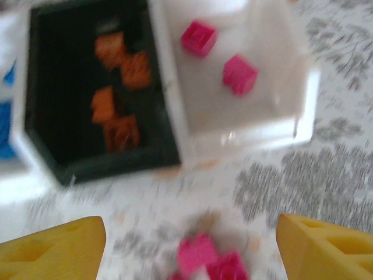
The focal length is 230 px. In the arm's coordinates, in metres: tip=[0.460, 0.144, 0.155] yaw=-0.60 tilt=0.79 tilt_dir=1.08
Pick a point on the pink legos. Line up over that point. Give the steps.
Pink legos: pixel (201, 259)
Where the gripper would land: (205, 223)
Gap right in the picture: about -0.003 m
Gap up in the picture: about -0.027 m
Picture right, in the arm's axes = (cos(yaw), sin(yaw)) = (cos(-0.60), sin(-0.60)) = (0.825, -0.565)
Picture up, in the arm's axes = (-sin(yaw), cos(yaw)) = (0.565, 0.825)
Move = gap right * picture right + gap up * picture up = -0.003 * (0.825, -0.565) + (-0.027) * (0.565, 0.825) = (-0.018, -0.021) m
Target = tip + move = (0.460, 0.144) + (-0.018, -0.021) = (0.442, 0.123) m
Distance to move = sqrt((-0.018)^2 + (-0.021)^2) = 0.028 m
Lined up before moving (within 0.02 m)? 0.028 >= 0.02, so no
